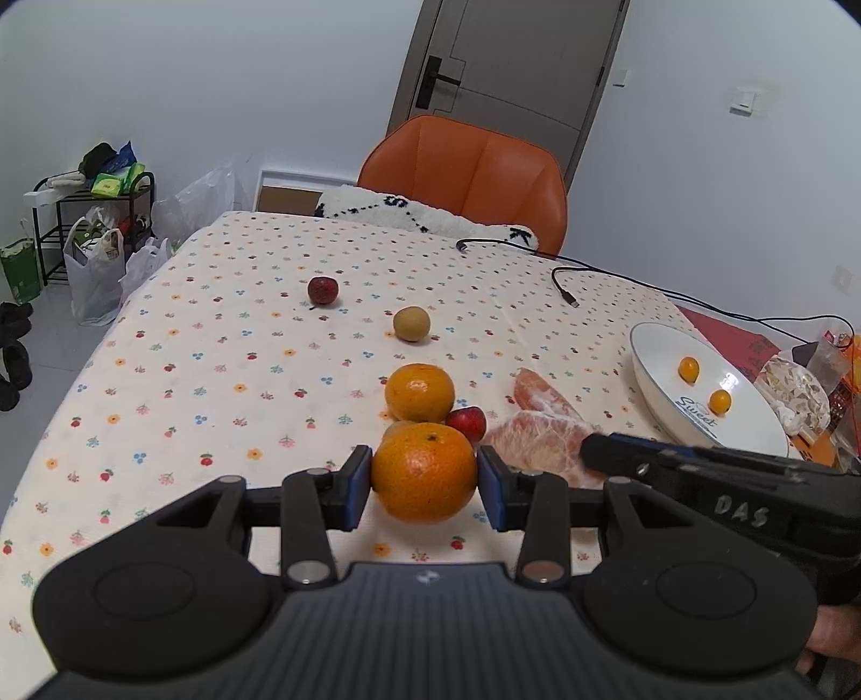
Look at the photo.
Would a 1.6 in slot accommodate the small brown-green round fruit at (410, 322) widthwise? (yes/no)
yes
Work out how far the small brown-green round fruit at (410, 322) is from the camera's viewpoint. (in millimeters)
approximately 291 mm
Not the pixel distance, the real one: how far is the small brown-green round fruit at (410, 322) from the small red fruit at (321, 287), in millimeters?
approximately 76 mm
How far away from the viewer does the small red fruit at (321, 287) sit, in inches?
approximately 11.8 in
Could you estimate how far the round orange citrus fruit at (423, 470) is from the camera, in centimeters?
approximately 13.5 cm
